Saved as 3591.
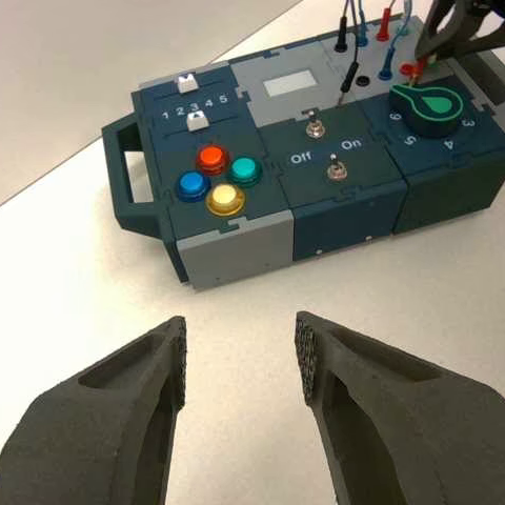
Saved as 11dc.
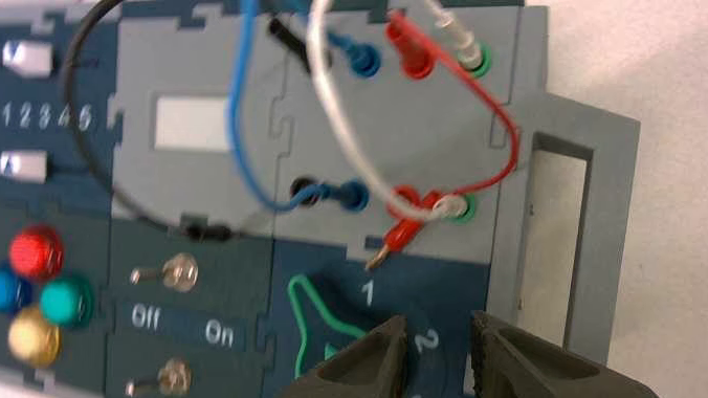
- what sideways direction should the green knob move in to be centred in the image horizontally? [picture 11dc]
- right
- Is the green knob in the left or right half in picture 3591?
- right
